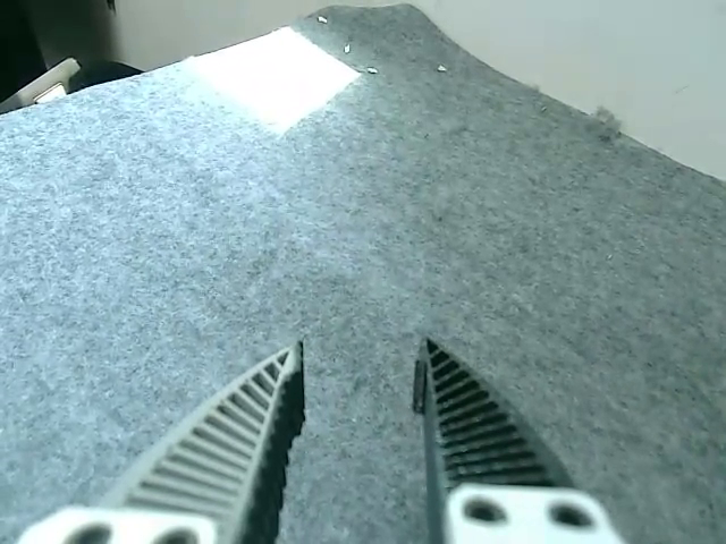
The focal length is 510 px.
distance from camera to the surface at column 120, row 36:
95.8cm
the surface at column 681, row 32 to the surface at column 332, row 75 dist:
25.8cm
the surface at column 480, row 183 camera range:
32.7cm
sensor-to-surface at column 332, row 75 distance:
38.3cm
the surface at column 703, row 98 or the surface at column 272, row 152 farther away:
the surface at column 703, row 98
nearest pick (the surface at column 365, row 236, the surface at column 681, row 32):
the surface at column 365, row 236
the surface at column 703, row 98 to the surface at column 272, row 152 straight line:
32.6cm
